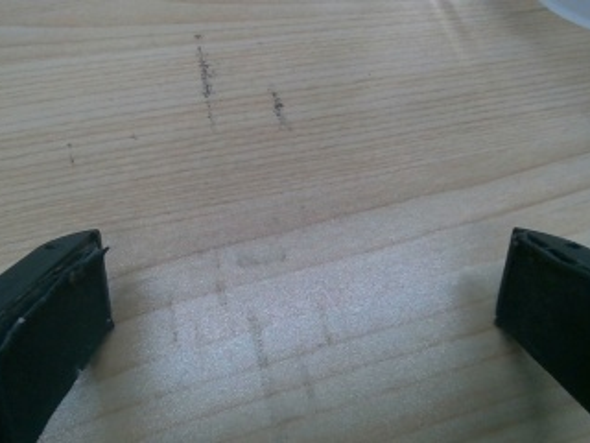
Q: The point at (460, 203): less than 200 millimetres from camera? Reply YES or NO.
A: YES.
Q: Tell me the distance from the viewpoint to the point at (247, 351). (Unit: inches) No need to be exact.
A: 4 inches.
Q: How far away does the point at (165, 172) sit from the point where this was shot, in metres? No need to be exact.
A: 0.11 metres.
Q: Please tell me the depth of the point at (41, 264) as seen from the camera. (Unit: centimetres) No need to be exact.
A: 7 centimetres.
